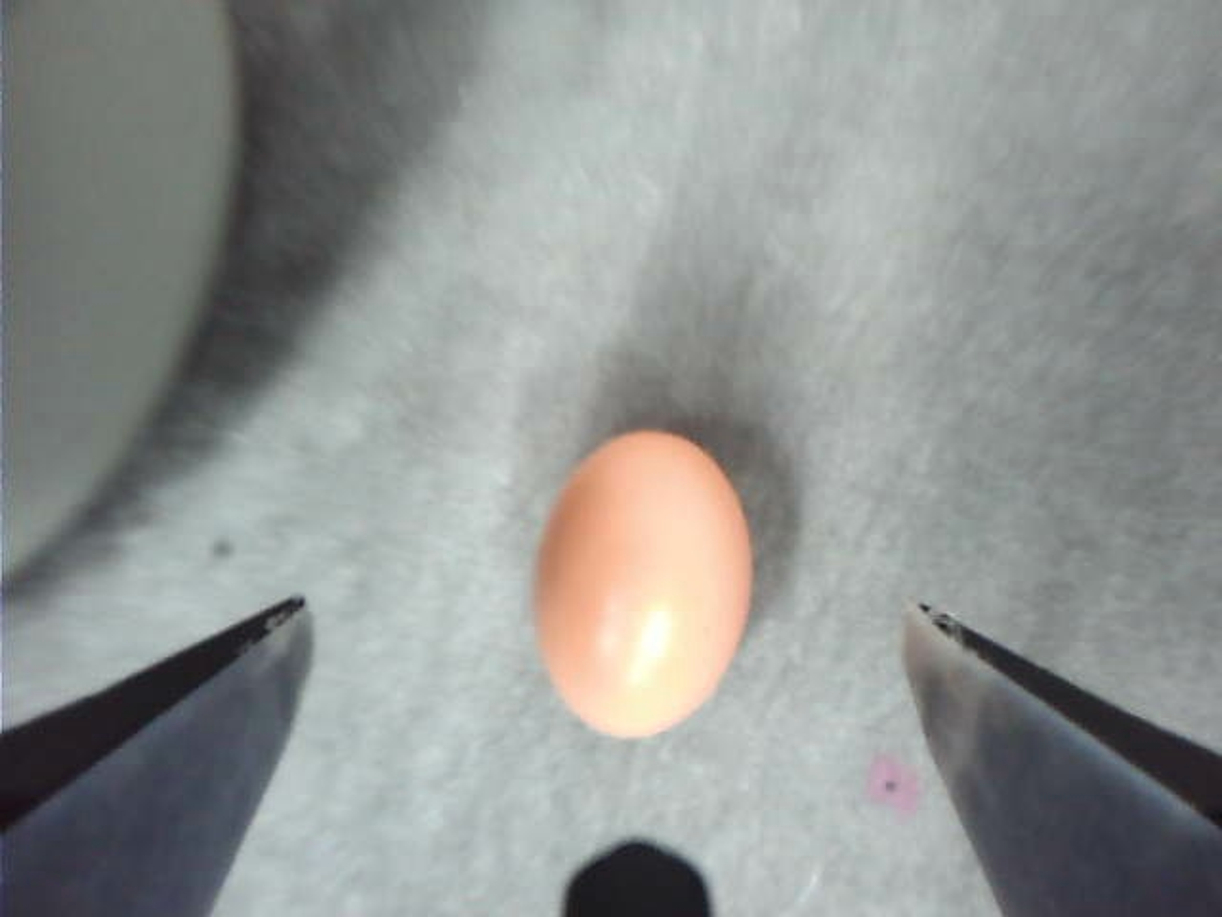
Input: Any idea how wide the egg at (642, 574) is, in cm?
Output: Roughly 4.2 cm.
